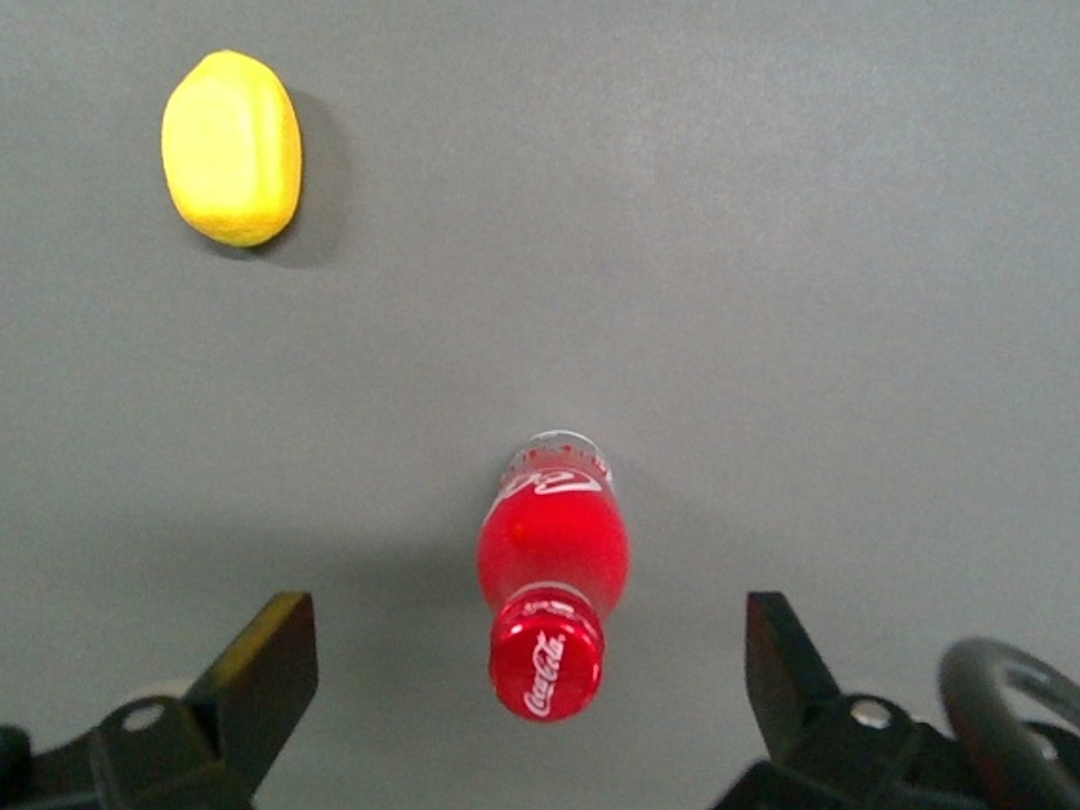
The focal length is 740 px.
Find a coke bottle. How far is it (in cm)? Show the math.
Position in the image: (552, 542)
Endpoints: (480, 576), (626, 576)
Span in pixels = 626 - 480 = 146 px
Real span ≈ 4.4 cm
Depth = focal length × real span / span in pixels = 740 × 4.4 / 146 = 22.3 cm
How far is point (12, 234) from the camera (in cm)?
33.7
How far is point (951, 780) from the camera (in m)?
0.09
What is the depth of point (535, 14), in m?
0.33
